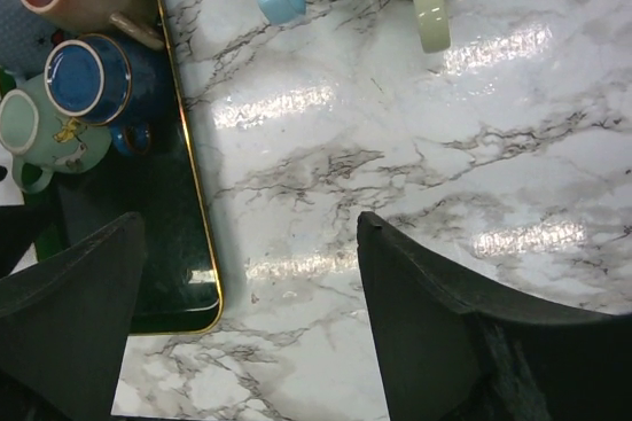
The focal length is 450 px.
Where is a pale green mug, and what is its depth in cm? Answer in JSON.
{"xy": [47, 140], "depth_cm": 34.4}
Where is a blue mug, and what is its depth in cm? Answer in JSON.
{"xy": [108, 80], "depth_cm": 29.1}
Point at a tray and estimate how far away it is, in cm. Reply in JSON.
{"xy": [156, 184], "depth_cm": 38.1}
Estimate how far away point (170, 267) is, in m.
0.385
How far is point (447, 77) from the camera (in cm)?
29.6
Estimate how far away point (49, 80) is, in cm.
30.1
